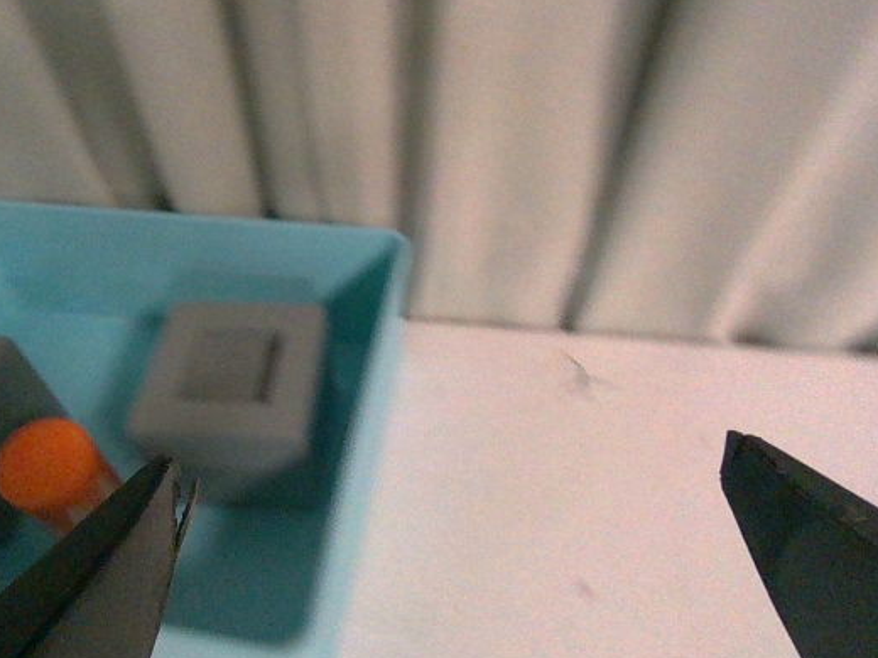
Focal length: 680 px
Determine the left-right offset of the orange cylinder from the fingertips.
1: 16.1 centimetres to the right 2: 16.1 centimetres to the left
2: 16.1 centimetres to the left

Please tell me the depth of the orange cylinder as seen from the camera.
1: 7.9 centimetres 2: 31.9 centimetres 3: 15.8 centimetres 4: 3.9 centimetres
2: 31.9 centimetres

